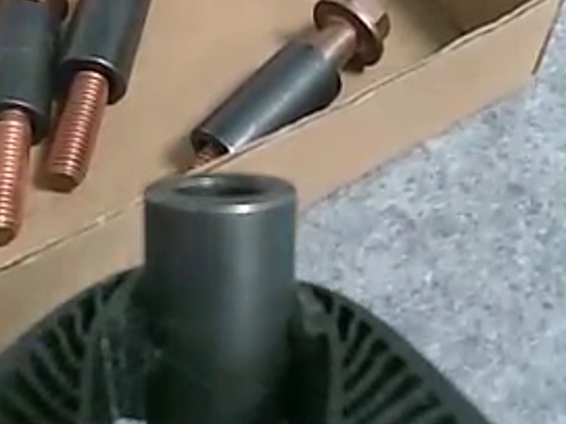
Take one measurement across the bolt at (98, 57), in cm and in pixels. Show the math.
Real size ≈ 1.5 cm
Opposite edges: (65, 49), (129, 66)
Apparent size = √((129 - 65)² + (66 - 49)²) = 66 px
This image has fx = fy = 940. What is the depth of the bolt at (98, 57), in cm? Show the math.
Depth = focal length × real size / apparent size = 940 × 1.5 / 66 = 21.4 cm
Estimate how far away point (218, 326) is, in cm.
11.1
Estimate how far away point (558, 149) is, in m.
0.22
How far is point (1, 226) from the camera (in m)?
0.20
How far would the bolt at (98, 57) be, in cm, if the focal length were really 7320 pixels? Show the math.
Depth = focal length × real size / apparent size = 7320 × 1.5 / 66 = 166.4 cm
